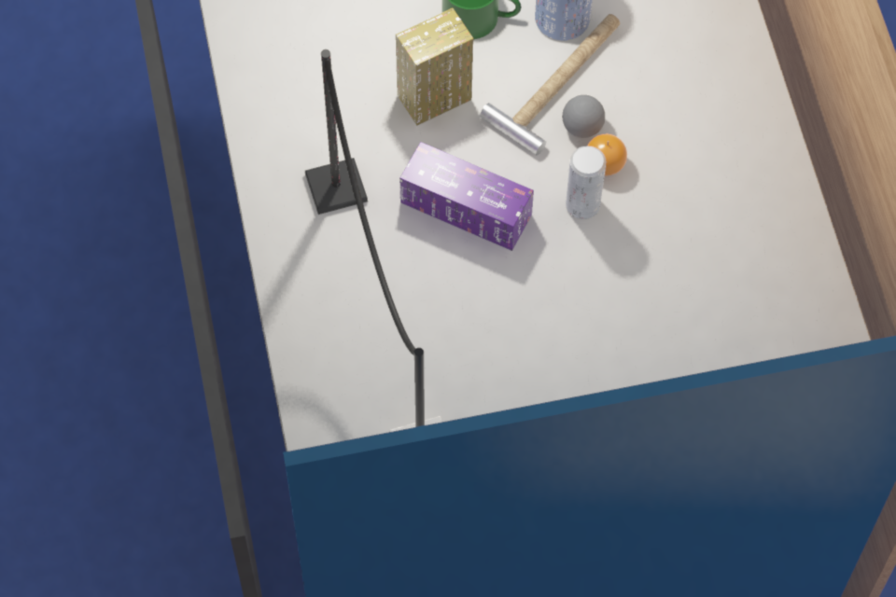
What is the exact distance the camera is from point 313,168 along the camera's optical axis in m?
3.402

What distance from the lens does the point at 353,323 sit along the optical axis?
10.818ft

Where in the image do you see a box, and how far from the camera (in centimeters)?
[466,196], 331.0 centimeters

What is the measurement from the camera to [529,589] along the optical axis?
11.211 feet

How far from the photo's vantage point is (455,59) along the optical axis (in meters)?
3.349

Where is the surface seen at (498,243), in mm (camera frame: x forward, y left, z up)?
(3354, -77, 82)

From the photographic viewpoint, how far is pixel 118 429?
164.34 inches

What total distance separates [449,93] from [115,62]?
1.327 metres

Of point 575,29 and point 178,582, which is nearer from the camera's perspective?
point 575,29

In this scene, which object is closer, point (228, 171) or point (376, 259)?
point (376, 259)

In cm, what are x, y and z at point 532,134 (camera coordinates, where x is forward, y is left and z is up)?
(341.8, -13.0, 25.2)

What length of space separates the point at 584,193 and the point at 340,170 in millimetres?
382

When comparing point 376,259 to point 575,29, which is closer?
point 376,259

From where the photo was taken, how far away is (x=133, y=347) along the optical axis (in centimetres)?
425.3

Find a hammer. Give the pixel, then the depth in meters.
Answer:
(547,90), 3.456 meters

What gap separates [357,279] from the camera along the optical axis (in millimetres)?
3331

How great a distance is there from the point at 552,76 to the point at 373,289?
0.454 meters

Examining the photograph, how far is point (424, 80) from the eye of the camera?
3352mm

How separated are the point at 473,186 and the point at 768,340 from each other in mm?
493
